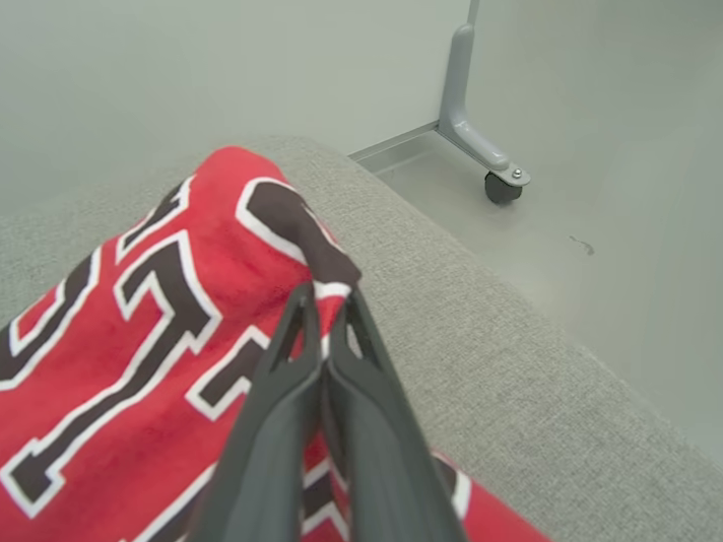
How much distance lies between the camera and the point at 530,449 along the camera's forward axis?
20.5 cm

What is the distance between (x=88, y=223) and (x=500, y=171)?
27.77 inches

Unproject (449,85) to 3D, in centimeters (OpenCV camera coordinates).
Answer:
(14.9, -31.6, 86.0)

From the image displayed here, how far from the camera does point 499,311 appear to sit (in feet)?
0.84

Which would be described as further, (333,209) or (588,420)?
(333,209)

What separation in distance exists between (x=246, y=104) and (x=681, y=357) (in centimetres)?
65.8

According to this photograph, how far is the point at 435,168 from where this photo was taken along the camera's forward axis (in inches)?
38.17

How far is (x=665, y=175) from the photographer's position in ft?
2.97

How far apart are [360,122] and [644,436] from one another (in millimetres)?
663

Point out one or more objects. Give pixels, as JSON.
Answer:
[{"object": "garment", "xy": [113, 380]}]

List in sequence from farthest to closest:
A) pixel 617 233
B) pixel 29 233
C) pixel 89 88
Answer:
pixel 617 233 > pixel 89 88 > pixel 29 233

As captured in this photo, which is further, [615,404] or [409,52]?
[409,52]

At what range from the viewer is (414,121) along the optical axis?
88.4cm

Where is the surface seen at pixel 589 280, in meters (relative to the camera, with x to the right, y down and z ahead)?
(0.333, 0.013, 0.776)

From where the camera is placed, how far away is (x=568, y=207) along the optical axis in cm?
88.1

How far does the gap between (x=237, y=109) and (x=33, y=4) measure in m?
0.27

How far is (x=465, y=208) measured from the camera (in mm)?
897

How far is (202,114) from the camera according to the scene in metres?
0.63
